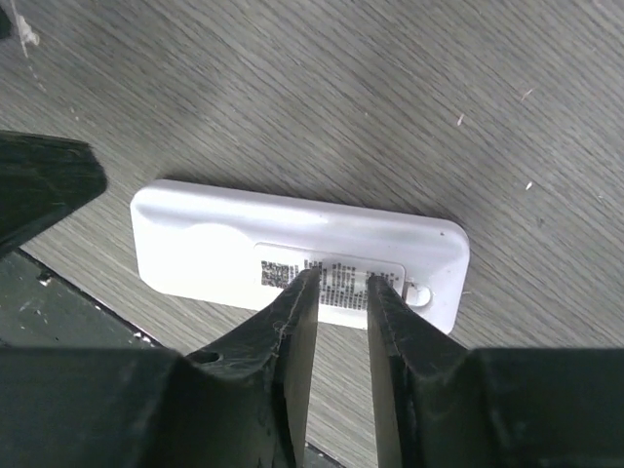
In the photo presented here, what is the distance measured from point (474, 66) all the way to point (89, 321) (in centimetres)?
21.7

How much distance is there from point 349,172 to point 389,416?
0.323 ft

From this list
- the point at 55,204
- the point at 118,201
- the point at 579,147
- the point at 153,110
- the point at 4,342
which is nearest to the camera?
the point at 55,204

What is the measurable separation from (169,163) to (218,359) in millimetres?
123

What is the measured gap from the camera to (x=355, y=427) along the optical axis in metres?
0.215

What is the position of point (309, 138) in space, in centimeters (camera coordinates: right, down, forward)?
(-0.1, -3.6, 16.0)

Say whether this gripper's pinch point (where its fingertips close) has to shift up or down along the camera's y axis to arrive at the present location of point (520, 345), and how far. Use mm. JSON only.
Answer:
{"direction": "down", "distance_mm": 30}

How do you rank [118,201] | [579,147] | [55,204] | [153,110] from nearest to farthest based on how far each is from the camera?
1. [55,204]
2. [579,147]
3. [153,110]
4. [118,201]

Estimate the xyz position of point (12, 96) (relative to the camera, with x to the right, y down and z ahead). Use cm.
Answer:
(-12.3, -5.7, 18.4)

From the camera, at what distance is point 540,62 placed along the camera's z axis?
0.426ft

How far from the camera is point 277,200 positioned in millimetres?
158

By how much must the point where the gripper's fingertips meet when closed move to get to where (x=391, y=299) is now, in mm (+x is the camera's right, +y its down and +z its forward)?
(11, 1, -35)

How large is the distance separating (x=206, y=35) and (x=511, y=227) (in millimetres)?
132

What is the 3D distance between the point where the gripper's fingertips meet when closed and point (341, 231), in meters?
0.018

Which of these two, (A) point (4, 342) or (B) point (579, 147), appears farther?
(A) point (4, 342)

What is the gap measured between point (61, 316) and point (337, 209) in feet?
0.549

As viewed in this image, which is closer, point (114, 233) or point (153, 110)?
point (153, 110)

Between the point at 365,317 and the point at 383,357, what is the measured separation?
6.9 cm

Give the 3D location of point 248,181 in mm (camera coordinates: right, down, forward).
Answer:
(-25, -21, 173)

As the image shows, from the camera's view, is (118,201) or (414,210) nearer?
(414,210)

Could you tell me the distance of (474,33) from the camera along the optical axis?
0.132 meters

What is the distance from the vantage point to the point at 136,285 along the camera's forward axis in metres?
0.210

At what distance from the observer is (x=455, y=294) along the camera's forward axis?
15.0cm

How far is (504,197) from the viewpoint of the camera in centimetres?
15.0

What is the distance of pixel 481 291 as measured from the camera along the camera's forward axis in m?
0.167

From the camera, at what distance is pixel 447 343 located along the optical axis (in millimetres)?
83

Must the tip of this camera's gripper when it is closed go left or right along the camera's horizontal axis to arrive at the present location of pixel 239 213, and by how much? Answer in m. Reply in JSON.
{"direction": "left", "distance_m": 0.037}
